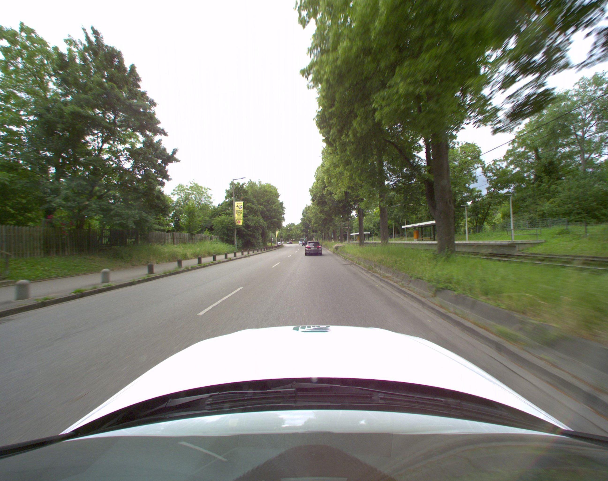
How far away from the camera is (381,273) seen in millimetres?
9288

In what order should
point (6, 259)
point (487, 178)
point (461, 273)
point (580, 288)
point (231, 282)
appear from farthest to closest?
point (487, 178) → point (6, 259) → point (231, 282) → point (461, 273) → point (580, 288)

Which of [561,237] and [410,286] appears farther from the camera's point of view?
[561,237]

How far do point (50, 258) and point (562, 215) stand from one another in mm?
40009

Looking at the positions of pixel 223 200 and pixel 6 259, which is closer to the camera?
pixel 6 259

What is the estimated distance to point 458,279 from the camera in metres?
4.96

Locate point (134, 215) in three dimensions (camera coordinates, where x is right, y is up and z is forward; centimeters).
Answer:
(-1034, 140, 1354)

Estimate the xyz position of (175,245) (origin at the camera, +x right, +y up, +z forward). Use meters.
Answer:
(-13.25, -0.59, 22.66)

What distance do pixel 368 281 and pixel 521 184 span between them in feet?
126

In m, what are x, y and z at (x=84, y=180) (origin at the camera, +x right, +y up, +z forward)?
(-12.73, 3.32, 12.92)

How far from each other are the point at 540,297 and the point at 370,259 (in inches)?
353

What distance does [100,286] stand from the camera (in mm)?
8212

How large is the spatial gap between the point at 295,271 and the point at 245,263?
707 cm

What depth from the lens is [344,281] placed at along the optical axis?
27.9 feet

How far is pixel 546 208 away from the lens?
23.4 meters

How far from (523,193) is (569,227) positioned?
1324cm

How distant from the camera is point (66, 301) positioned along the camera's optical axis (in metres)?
6.89

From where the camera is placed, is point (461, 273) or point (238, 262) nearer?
point (461, 273)

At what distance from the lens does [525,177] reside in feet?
101

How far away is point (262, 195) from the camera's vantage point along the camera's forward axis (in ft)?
178

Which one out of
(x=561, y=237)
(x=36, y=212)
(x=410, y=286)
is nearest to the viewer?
(x=410, y=286)

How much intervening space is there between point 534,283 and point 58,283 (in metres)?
14.9

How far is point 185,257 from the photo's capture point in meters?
20.4
